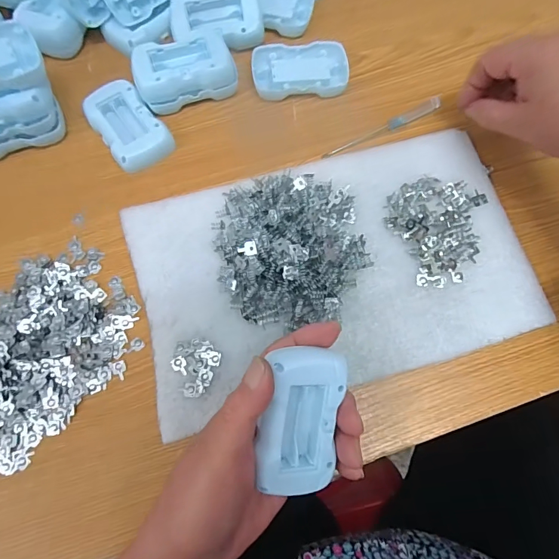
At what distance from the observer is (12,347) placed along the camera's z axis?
0.944 ft

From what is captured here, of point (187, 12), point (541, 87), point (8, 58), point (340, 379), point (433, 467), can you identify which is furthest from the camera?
point (433, 467)

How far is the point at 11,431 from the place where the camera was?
0.280m

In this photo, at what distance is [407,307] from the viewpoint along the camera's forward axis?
30.1cm

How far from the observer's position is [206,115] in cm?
36.7

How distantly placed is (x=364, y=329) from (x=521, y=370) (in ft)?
0.409

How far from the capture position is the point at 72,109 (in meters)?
0.358

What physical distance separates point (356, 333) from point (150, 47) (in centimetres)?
30.5

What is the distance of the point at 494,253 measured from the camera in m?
0.315

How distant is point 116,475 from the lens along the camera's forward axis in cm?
27.3

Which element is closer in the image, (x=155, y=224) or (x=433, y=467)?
(x=155, y=224)

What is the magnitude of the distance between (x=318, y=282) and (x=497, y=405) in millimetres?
161

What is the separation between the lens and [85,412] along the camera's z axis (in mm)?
285

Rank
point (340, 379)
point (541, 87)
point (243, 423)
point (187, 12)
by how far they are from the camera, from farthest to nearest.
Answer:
point (187, 12)
point (541, 87)
point (340, 379)
point (243, 423)

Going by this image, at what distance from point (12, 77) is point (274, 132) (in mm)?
211

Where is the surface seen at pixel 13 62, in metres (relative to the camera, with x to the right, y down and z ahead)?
(-0.206, -0.168, 0.302)

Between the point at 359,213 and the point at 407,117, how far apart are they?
0.117m

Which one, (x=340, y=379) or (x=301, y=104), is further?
(x=301, y=104)

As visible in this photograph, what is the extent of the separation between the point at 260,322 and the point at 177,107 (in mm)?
216

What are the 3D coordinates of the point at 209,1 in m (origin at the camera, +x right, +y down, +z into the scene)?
(-0.066, -0.264, 0.369)

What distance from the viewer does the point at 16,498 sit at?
270 millimetres

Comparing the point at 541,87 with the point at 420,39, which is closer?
the point at 541,87

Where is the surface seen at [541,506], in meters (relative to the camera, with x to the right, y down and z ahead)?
(0.321, 0.277, 0.476)
